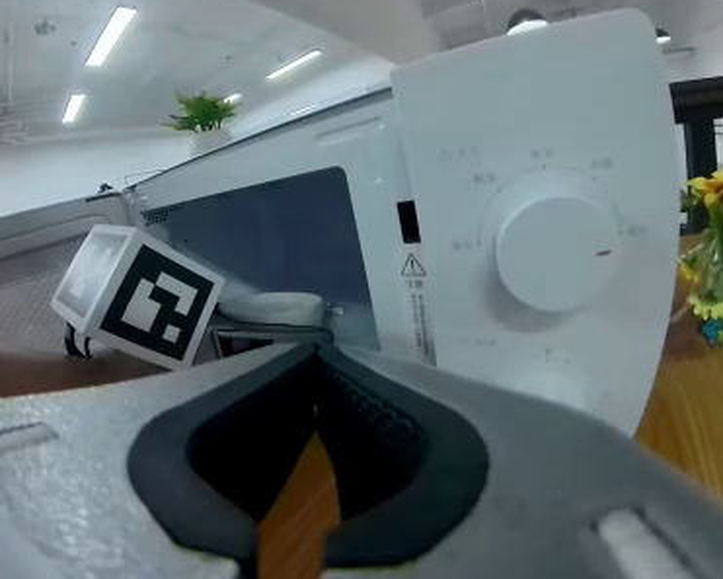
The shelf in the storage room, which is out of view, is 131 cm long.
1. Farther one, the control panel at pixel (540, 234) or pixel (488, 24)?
Pixel (488, 24) is more distant.
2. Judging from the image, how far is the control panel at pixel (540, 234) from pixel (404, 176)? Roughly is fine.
The distance is about 76 millimetres.
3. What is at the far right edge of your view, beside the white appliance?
Yellow flowers
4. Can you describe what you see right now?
A gripper is in front of an open white microwave with a dial on its panel, with a cube bearing a black-and-white marker on the left, a green plant on top and yellow flowers to the right.
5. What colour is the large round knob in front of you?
White
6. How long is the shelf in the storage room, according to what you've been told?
The shelf in the storage room is 131 cm long.
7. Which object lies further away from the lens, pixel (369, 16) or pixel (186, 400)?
pixel (369, 16)
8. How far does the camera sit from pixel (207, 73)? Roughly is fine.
About 3607 millimetres.
